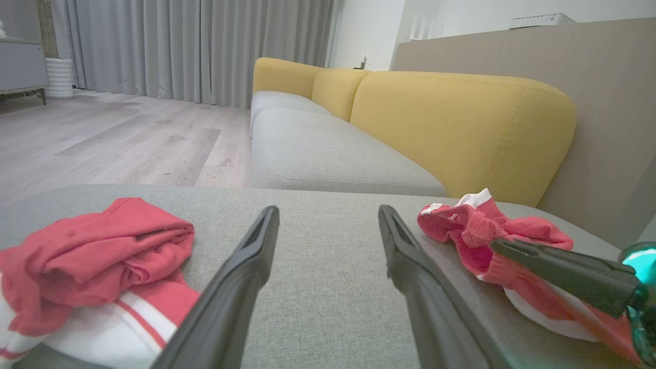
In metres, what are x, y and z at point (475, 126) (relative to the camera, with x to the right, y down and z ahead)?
(0.441, -0.207, 0.742)

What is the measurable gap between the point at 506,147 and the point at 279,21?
334.1 centimetres

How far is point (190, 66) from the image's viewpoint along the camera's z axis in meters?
3.02

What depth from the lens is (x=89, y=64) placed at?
2705mm

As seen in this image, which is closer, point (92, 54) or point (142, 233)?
point (142, 233)

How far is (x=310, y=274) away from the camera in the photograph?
0.25 meters

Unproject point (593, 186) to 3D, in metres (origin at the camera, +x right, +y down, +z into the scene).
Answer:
(0.778, -0.027, 0.701)

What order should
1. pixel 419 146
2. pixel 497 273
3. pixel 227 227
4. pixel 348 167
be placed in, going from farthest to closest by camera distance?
pixel 419 146 → pixel 348 167 → pixel 227 227 → pixel 497 273

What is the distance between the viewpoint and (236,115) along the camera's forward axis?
2.86 m

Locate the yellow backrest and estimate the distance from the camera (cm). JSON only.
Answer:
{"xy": [462, 123], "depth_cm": 79.0}

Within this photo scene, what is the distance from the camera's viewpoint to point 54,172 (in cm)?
106.1

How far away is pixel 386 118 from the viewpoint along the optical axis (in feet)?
4.04

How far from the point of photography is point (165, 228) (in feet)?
0.77

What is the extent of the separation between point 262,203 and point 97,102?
9.979 feet

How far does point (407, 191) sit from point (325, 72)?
6.679 feet

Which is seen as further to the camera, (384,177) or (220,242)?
(384,177)

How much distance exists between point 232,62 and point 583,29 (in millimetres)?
3357

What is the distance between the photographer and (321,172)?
0.65m
